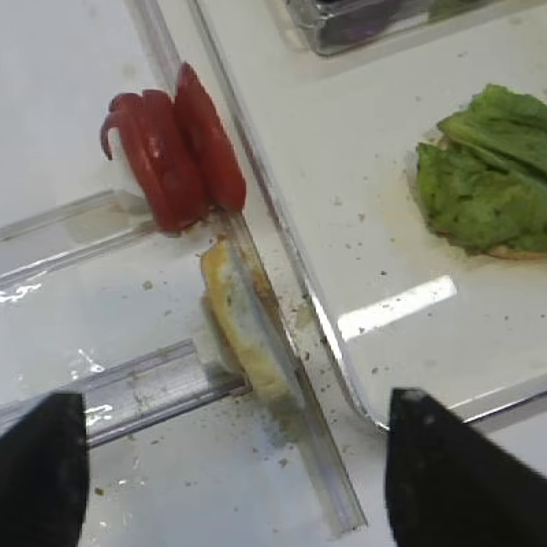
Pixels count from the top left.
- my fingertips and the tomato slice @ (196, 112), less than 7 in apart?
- no
